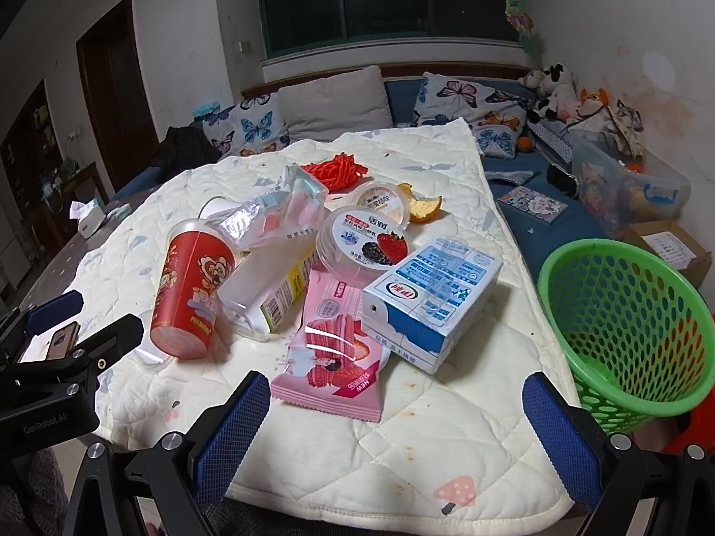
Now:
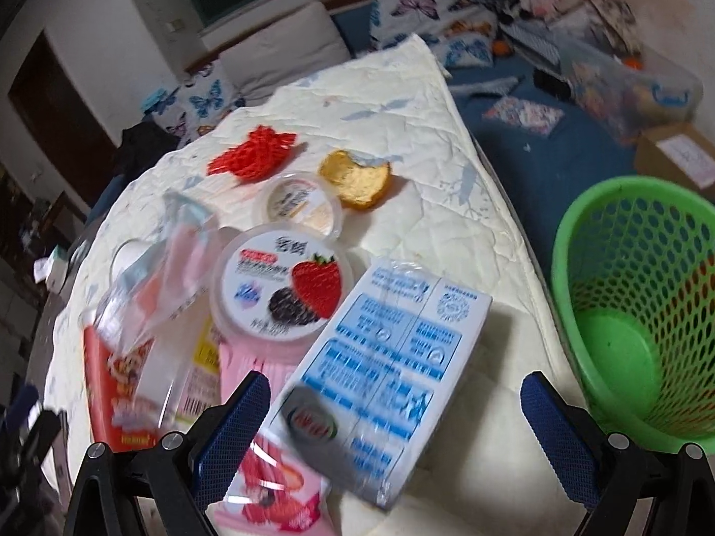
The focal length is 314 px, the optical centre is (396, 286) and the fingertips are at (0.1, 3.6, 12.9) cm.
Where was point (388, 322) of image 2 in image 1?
[446, 259]
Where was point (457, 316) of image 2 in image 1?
[483, 263]
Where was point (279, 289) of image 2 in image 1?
[369, 241]
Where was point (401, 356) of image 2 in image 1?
[453, 273]
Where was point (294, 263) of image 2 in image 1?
[379, 232]
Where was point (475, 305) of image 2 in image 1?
[494, 262]
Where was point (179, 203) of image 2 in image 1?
[295, 176]
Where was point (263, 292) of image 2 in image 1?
[359, 240]
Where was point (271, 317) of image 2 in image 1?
[363, 254]
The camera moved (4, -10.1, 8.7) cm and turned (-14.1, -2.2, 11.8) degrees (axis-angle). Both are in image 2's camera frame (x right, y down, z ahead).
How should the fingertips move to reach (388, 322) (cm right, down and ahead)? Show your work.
In image 1: (446, 259)
Lens distortion: small
With the camera's turn undone = (446, 259) rotated by (14.1, 2.2, -11.8) degrees = (446, 166)
Shift in y = 166 - 322 = -156 px
Pixels from centre = 166 - 286 = -120 px
Depth = (focal length * move down - pixels from centre * move ahead) / shift = (314 * (-10.1) - (-120) * 8.7) / (-156) = (-3171.4 - (-1044)) / (-156) = -2127.4 / (-156) = 13.6 cm
Right of the camera = (x - centre x) * depth / focal length = (388 - 396) * 13.6 / 314 = -0.3 cm
Down from the camera = (y - centre y) * depth / focal length = (322 - 286) * 13.6 / 314 = 1.6 cm
From the fingertips = (right, down, depth) - fingertips = (-0.3, 1.6, 13.6) - (0.1, 3.6, 12.9) = (-0.4, -2.0, 0.7) cm
Between the fingers? maybe
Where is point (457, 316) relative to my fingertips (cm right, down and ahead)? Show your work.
In image 1: (483, 263)
Lens distortion: small
With the camera's turn undone = (483, 263) rotated by (14.1, 2.2, -11.8) degrees = (486, 162)
Shift in y = 162 - 316 = -154 px
Pixels from centre = 162 - 286 = -124 px
Depth = (focal length * move down - pixels from centre * move ahead) / shift = (314 * (-10.1) - (-124) * 8.7) / (-154) = (-3171.4 - (-1078.8)) / (-154) = -2092.6 / (-154) = 13.6 cm
Right of the camera = (x - centre x) * depth / focal length = (457 - 396) * 13.6 / 314 = 2.6 cm
Down from the camera = (y - centre y) * depth / focal length = (316 - 286) * 13.6 / 314 = 1.3 cm
From the fingertips = (right, down, depth) - fingertips = (2.6, 1.3, 13.6) - (0.1, 3.6, 12.9) = (2.5, -2.3, 0.7) cm
Between the fingers? no
